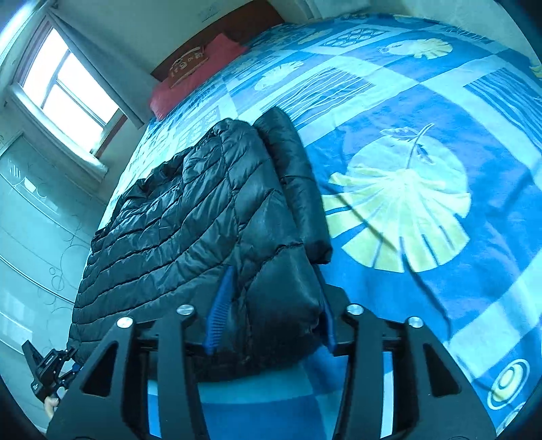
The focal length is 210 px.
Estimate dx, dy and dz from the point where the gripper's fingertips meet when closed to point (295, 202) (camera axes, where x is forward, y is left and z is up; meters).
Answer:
(0.011, -0.015, 0.047)

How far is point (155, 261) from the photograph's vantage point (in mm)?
196

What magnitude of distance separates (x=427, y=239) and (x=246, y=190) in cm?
13.4

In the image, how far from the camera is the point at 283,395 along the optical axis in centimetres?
9.9

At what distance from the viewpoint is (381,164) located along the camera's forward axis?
0.504 ft

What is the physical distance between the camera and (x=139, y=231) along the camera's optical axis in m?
0.238

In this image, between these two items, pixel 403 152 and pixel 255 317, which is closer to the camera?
pixel 255 317

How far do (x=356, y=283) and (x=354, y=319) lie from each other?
0.059m

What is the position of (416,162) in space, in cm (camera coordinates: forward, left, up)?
(13.5, -11.8, 4.5)

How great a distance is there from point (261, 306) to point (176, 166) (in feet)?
0.925

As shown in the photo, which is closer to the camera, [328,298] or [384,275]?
[328,298]

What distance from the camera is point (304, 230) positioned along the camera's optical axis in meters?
0.127

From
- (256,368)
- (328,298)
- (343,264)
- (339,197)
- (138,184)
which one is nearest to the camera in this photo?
(328,298)

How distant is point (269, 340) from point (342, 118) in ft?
0.733

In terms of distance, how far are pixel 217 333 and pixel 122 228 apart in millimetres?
268

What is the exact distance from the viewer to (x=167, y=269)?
0.183 m

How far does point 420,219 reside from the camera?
0.379 ft

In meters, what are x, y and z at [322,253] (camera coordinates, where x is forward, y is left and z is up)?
(0.124, -0.031, -0.022)

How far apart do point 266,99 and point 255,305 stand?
1.218ft

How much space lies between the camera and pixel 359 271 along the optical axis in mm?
125

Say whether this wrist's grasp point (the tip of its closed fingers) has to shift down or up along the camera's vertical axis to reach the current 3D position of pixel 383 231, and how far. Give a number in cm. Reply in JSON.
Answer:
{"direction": "up", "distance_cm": 2.7}

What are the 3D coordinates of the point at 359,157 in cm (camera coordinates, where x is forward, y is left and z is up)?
(16.9, -7.9, 5.4)

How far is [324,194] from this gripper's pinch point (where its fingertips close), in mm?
83

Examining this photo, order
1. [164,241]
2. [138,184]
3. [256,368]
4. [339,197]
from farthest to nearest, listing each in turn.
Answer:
[138,184], [164,241], [339,197], [256,368]

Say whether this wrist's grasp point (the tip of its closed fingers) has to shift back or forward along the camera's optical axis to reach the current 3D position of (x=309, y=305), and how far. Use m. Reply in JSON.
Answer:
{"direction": "back", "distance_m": 0.047}

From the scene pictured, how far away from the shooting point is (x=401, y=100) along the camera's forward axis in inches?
6.75

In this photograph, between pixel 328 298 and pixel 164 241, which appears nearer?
pixel 328 298
